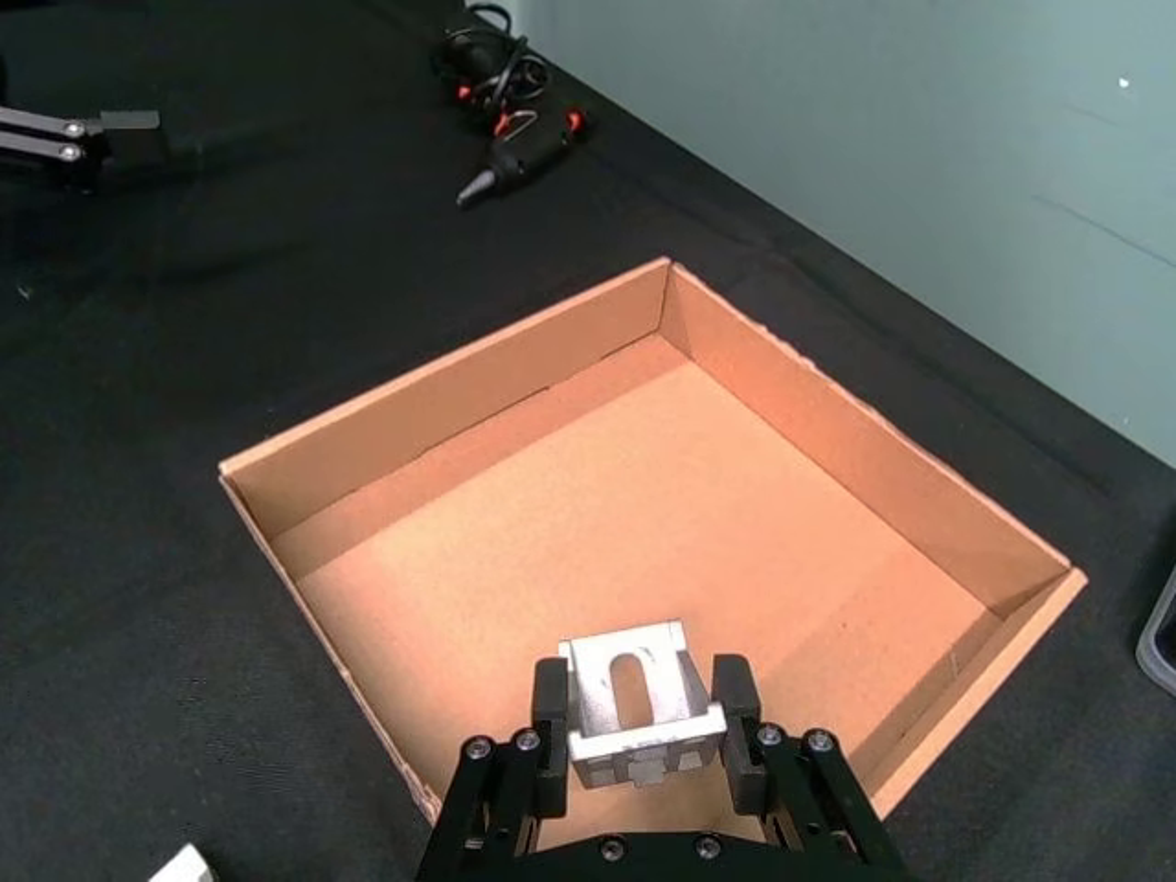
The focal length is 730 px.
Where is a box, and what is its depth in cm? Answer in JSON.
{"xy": [627, 460], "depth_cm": 29.4}
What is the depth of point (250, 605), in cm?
24.2
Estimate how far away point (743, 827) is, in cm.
21.0
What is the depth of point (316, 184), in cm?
40.2
